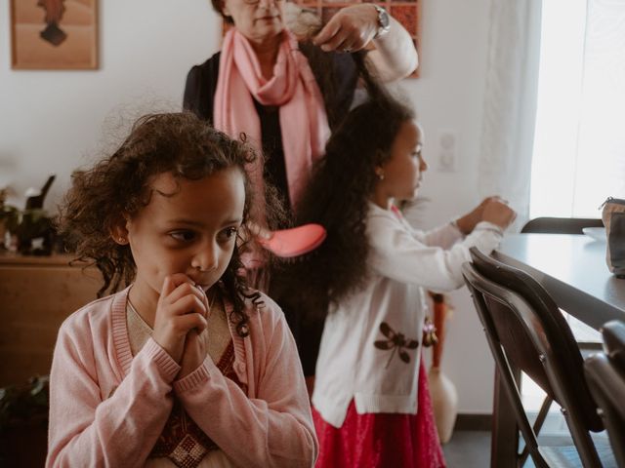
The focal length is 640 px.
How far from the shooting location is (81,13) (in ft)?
8.25

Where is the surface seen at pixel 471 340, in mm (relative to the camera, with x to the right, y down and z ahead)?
(639, 430, 2576)

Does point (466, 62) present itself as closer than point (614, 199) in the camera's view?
No

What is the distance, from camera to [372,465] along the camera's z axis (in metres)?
1.47

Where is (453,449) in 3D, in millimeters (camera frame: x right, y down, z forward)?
(532, 816, 2414)

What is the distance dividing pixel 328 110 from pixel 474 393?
1.46 metres

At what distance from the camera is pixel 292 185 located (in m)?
1.62

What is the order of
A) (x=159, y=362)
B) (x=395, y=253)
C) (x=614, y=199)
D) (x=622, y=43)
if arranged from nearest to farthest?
(x=159, y=362) → (x=614, y=199) → (x=395, y=253) → (x=622, y=43)

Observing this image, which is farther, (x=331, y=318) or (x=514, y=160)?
(x=514, y=160)

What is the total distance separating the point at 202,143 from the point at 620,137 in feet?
6.75

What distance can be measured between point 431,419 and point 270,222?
2.43 feet

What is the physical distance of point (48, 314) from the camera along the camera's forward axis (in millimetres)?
2279

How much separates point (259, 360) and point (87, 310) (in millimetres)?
231

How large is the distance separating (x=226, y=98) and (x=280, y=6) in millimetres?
267

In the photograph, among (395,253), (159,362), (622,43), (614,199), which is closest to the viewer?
(159,362)

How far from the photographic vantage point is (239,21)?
1.61m

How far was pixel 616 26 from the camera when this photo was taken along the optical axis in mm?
2334

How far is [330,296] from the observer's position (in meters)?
1.54

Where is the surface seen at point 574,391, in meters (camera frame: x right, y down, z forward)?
(0.28, 0.17, 0.69)

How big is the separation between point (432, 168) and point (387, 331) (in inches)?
45.6

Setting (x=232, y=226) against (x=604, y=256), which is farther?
(x=604, y=256)

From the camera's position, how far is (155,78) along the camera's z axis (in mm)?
2518

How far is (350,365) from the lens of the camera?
1.52 metres
